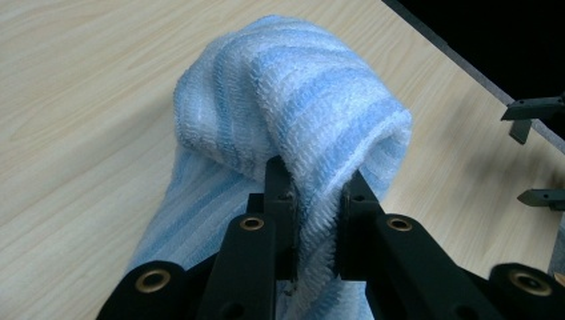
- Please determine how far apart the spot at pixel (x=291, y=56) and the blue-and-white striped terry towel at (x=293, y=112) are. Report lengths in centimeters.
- It comes to 2.2 centimeters.
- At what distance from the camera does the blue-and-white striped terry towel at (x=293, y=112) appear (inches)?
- I'd say 3.5 inches.
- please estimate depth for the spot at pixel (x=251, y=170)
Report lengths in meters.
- Somewhere near 0.111 meters.
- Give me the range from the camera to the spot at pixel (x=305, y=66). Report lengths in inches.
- I'd say 3.8 inches.
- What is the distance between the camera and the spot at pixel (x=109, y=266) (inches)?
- Around 7.7 inches.
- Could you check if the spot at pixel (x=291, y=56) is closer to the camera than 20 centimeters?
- Yes.
